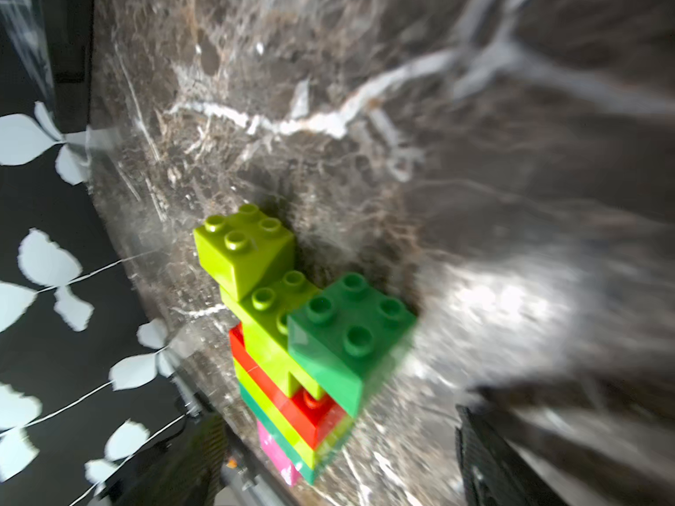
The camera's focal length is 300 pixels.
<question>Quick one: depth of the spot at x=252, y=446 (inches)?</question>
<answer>14.9 in.</answer>
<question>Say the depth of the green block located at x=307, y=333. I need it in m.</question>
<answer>0.091 m.</answer>
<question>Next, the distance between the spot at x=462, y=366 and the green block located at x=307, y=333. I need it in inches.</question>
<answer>2.0 in.</answer>
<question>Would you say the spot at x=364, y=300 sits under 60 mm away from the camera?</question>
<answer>No.</answer>
